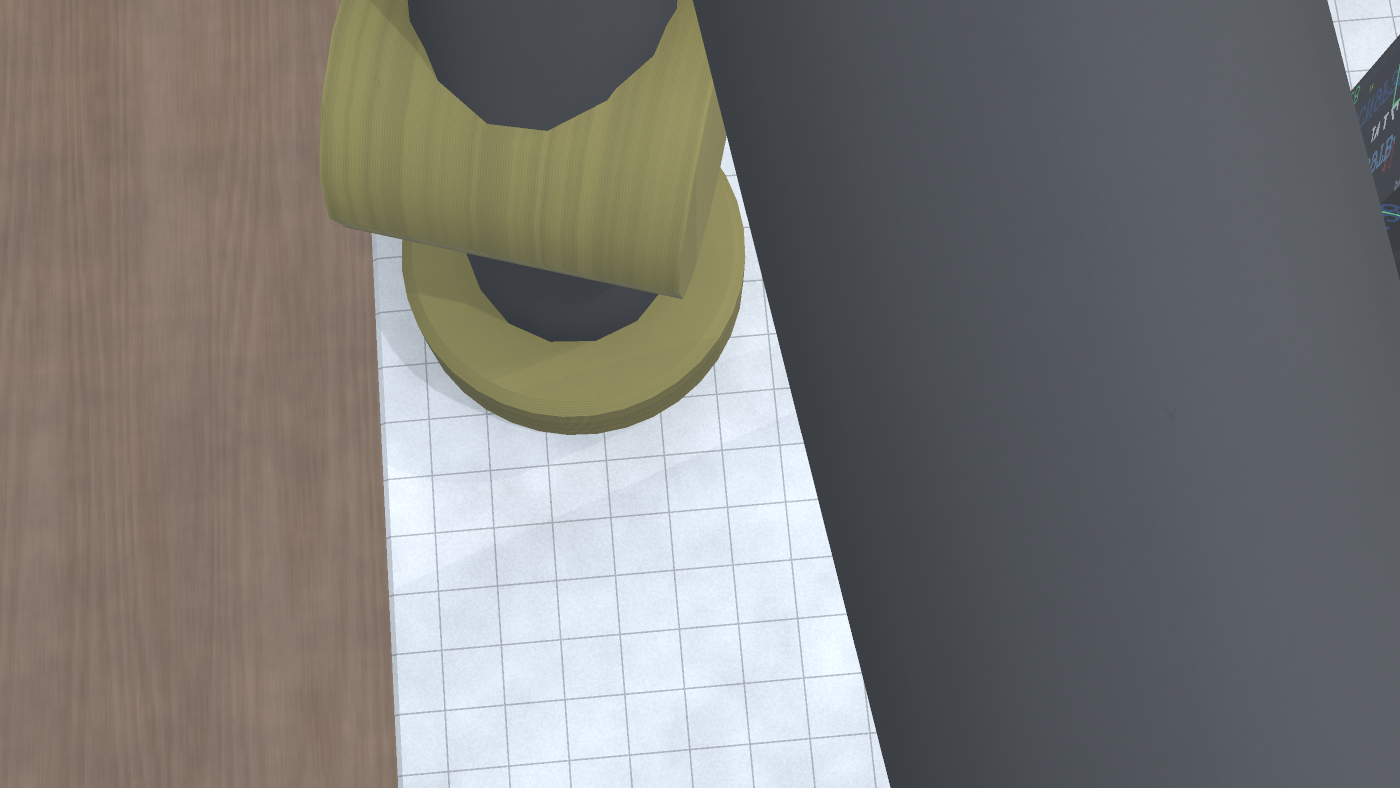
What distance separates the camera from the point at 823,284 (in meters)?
0.188

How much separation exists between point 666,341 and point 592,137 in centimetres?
15.7

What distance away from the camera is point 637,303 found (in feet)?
1.909

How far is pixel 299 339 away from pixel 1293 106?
143.5 centimetres

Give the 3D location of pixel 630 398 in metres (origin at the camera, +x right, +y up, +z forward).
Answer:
(-0.023, -0.001, 0.594)

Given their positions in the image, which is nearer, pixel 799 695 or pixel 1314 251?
pixel 1314 251

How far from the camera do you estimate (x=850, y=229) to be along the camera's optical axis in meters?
0.184

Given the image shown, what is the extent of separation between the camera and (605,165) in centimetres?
44.8

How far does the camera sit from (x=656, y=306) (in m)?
0.599

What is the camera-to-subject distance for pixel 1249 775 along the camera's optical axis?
6.75 inches

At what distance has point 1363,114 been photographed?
0.520 m

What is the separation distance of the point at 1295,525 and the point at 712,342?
43.1 centimetres

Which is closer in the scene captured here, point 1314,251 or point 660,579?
point 1314,251

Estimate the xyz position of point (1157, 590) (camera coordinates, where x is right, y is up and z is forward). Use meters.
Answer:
(0.044, -0.019, 0.172)

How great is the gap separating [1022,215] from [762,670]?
444 millimetres

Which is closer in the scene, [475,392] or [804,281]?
[804,281]

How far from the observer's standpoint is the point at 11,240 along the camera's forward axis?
62.14 inches

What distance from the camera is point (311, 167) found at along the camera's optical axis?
1.595 metres

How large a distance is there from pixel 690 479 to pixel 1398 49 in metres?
0.262

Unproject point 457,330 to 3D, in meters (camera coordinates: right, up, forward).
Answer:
(-0.080, 0.021, 0.597)

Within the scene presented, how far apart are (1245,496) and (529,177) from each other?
0.303m
